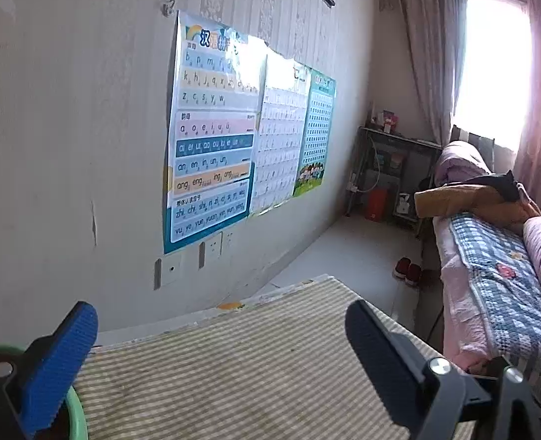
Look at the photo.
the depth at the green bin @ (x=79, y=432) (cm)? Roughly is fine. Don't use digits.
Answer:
Twenty-one centimetres
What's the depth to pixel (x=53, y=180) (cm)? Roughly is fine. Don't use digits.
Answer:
Forty-two centimetres
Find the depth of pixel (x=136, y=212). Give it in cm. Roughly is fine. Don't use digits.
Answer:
Sixty-two centimetres
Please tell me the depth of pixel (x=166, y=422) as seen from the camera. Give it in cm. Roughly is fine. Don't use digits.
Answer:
Twenty-eight centimetres
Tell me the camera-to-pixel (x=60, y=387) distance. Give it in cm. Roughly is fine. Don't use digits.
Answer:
Seven centimetres
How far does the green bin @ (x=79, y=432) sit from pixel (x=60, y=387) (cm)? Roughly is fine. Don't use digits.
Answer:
Twenty-five centimetres
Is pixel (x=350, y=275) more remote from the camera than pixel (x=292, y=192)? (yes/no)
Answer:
Yes
